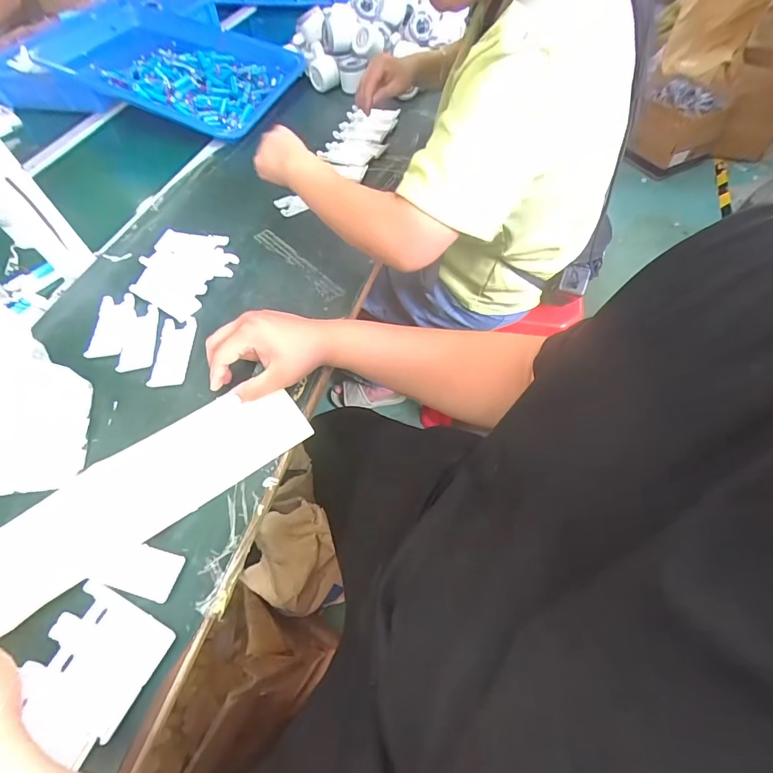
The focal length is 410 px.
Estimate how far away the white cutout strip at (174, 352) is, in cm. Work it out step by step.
Endpoints: (191, 317), (171, 386)
Real size ≈ 9.1 cm
Apparent size = √((191 - 171)² + (386 - 317)²) = 72 px
Distance = focal length × real size / apparent size = 410 × 9.1 / 72 = 51.8 cm
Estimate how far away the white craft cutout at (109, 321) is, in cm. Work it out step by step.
Endpoints: (126, 293), (104, 357)
Real size ≈ 9.1 cm
Apparent size = √((126 - 104)² + (357 - 293)²) = 68 px
Distance = focal length × real size / apparent size = 410 × 9.1 / 68 = 54.9 cm
